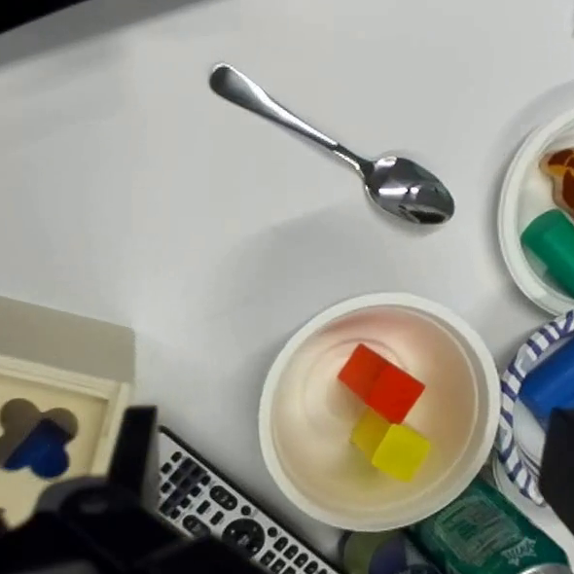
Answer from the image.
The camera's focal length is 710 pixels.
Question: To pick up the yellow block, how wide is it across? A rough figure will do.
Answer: approx. 3cm

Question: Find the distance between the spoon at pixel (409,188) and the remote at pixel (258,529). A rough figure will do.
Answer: approx. 25cm

